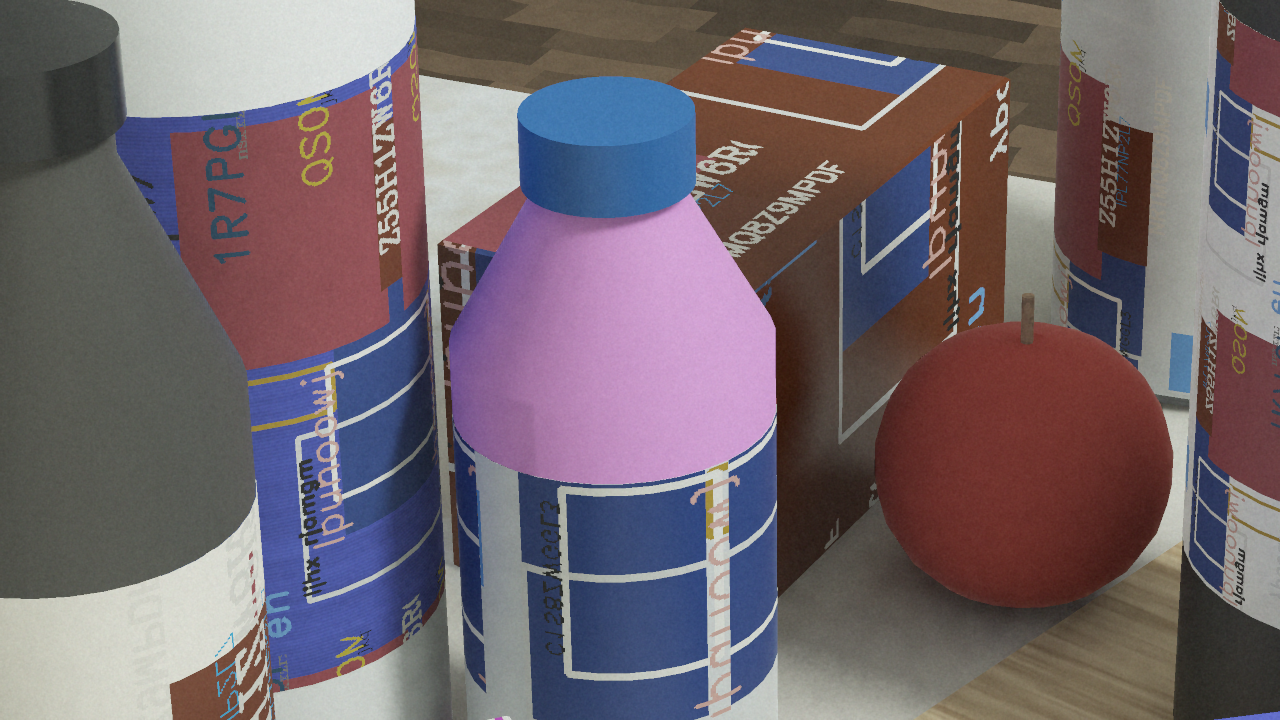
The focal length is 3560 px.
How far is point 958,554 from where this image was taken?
698 millimetres

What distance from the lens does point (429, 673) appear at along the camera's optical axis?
0.65m

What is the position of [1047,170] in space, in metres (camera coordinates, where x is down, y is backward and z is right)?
(-0.167, -3.129, 0.358)

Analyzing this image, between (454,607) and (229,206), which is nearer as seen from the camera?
(229,206)

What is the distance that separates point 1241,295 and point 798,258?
110 mm

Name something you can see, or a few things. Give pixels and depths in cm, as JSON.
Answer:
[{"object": "bottle", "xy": [615, 433], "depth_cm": 59.5}]

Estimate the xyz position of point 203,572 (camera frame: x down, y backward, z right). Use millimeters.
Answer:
(31, -524, -64)

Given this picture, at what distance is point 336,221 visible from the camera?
591mm

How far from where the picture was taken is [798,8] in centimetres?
348.7

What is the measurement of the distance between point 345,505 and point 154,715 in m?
0.09

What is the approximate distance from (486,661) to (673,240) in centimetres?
8.6

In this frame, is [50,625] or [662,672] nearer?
[50,625]

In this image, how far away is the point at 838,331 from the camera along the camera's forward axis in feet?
2.37

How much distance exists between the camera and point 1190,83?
2.486 feet

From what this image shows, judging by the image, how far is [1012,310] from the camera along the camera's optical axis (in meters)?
0.84

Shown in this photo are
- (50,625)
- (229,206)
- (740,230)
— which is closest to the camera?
(50,625)

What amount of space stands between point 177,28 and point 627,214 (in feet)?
0.27

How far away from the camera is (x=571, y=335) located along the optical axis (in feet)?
1.95
